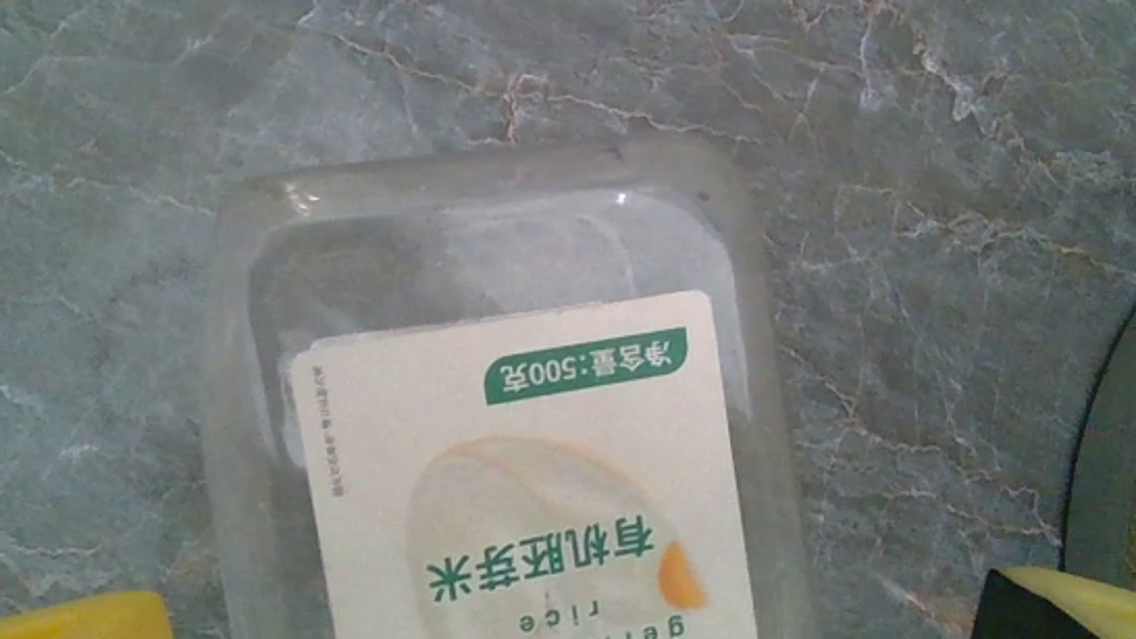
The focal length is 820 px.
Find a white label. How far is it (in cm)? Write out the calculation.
Position in the image: (521, 473)
Opposite edges: (332, 604), (742, 545)
Size in the image = sqrt((742 - 332)^2 + (604 - 545)^2) = 414 px
Physical size ≈ 8.4 cm
Depth = focal length * physical size / size in the image = 820 * 8.4 / 414 = 16.6 cm
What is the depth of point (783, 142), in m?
0.184
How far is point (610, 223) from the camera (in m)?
0.174
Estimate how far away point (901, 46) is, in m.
0.192
